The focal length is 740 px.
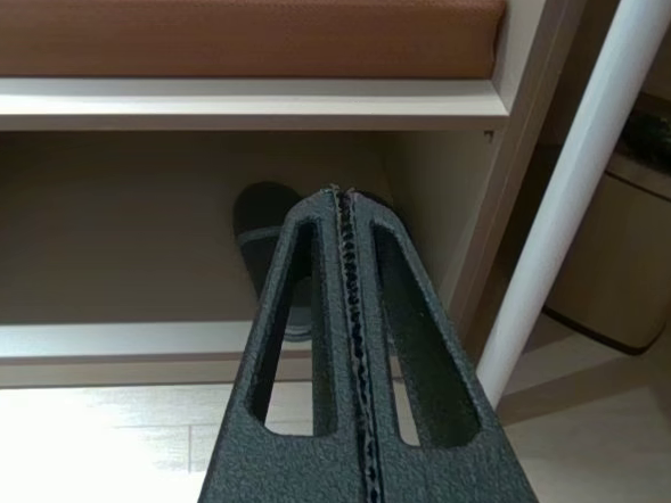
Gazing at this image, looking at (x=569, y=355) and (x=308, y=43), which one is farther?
(x=569, y=355)

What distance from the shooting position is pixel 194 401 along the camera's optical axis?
0.93 m

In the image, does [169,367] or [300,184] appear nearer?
[169,367]

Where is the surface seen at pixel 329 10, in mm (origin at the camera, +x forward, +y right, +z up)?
(659, -7, 215)

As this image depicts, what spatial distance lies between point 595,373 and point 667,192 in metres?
0.27

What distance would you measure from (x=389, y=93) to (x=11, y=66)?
0.35 metres

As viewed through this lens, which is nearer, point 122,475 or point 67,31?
point 67,31

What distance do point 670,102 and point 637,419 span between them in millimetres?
402

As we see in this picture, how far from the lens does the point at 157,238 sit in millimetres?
1024

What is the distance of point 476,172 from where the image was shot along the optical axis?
0.78m

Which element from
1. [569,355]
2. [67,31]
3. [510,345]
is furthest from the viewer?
[569,355]

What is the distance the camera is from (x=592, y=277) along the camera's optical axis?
3.304 ft

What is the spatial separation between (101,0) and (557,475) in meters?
0.74

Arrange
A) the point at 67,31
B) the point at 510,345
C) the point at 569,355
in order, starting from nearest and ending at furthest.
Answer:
the point at 67,31 < the point at 510,345 < the point at 569,355

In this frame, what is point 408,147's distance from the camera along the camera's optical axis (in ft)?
3.39

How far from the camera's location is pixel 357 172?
1.16 m

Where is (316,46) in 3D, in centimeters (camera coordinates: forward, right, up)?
(68.3, -2.0, 19.0)

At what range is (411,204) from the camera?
1.02 m

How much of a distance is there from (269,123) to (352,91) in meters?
0.09

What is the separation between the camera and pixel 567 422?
3.169ft

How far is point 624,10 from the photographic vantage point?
1.849 feet

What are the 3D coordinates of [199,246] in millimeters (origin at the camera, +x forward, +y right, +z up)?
(1023, -194, 7)

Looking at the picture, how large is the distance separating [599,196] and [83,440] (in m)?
0.70
